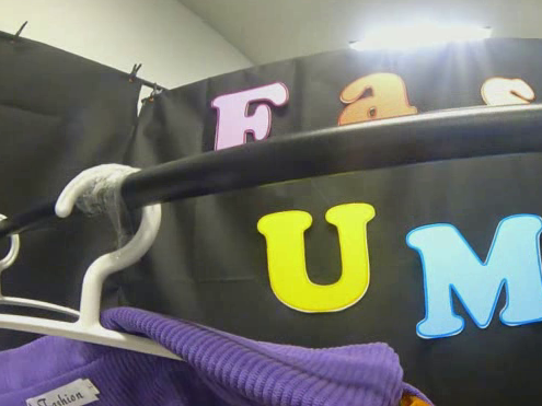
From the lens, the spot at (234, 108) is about 117.8 cm away.
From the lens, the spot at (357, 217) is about 88.3 cm away.
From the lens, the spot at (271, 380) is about 10.6 cm away.
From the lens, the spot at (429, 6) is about 212.6 cm away.
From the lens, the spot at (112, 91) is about 130.1 cm away.
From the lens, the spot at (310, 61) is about 113.8 cm away.
